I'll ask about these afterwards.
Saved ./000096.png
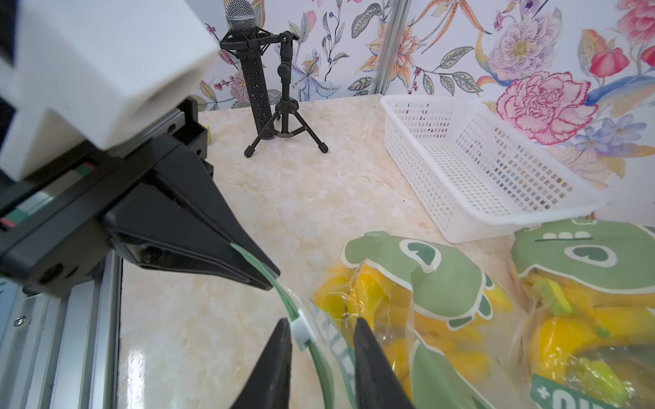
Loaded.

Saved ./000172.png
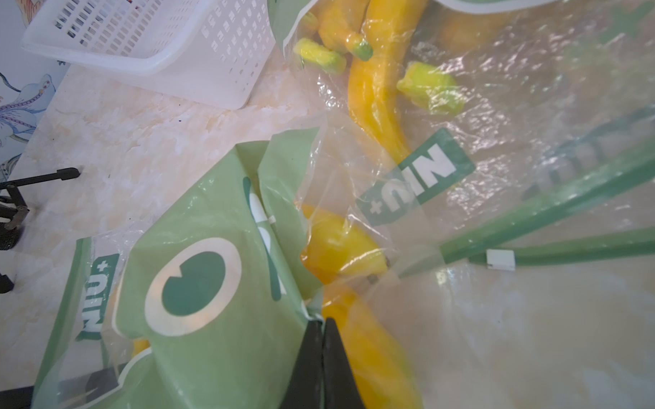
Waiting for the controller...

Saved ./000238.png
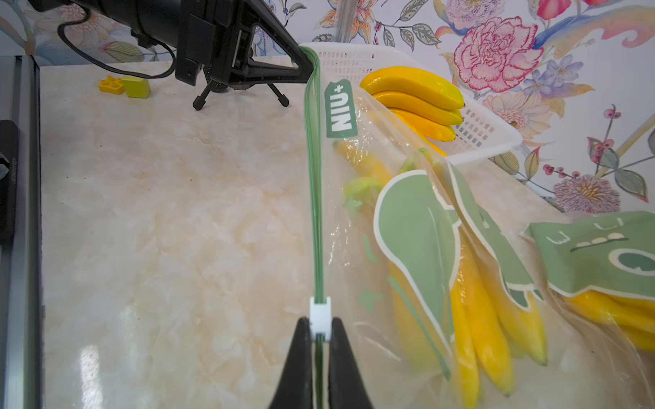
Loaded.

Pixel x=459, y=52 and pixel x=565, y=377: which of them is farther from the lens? Pixel x=459, y=52
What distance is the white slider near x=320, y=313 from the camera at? About 9.1 centimeters
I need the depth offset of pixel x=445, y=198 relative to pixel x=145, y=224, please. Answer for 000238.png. About -9.6 centimeters
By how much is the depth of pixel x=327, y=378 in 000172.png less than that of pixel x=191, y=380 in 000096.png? 18.5 centimeters
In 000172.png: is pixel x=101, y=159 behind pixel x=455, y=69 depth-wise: Yes
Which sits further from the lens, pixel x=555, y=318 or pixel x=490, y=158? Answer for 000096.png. Pixel x=490, y=158
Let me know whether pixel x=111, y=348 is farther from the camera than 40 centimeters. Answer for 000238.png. No
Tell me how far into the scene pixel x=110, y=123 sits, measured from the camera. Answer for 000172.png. About 37.6 centimeters
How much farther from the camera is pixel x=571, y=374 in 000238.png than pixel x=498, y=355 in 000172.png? 12.8 centimeters
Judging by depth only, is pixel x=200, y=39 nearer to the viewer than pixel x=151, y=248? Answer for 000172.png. No
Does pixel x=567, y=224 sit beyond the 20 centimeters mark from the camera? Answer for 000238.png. Yes
